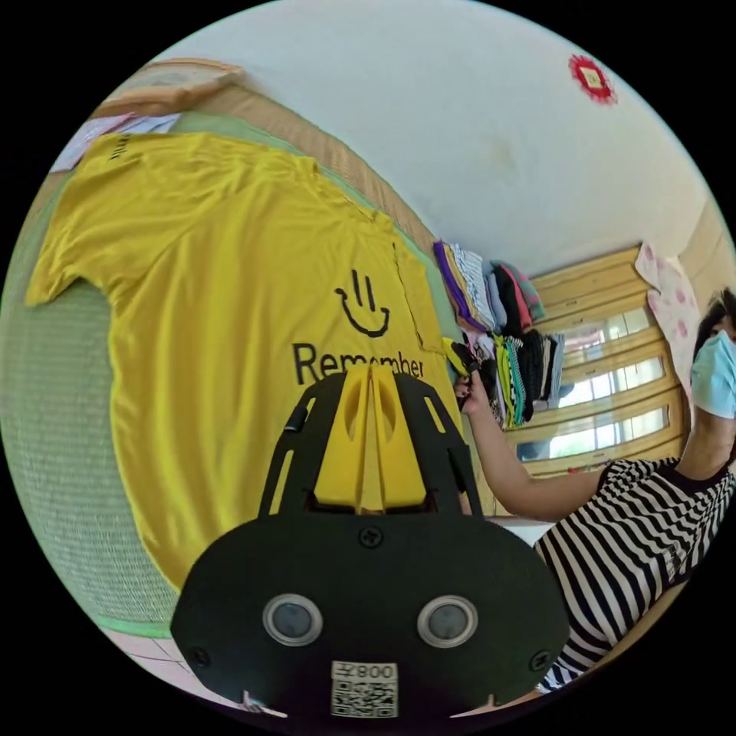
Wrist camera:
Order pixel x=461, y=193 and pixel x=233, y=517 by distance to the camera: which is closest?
I'd say pixel x=233, y=517.

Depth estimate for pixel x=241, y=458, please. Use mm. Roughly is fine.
Estimated at 161 millimeters.

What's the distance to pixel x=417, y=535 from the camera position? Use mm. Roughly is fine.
Around 47 millimeters.

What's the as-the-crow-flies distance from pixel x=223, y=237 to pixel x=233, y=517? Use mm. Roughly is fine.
They're about 288 millimeters apart.

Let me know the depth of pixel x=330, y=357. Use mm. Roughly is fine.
Pixel x=330, y=357 sits about 283 millimeters away.

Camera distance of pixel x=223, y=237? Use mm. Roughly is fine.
I'd estimate 183 millimeters.

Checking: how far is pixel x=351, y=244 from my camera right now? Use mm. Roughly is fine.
I'd estimate 381 millimeters.

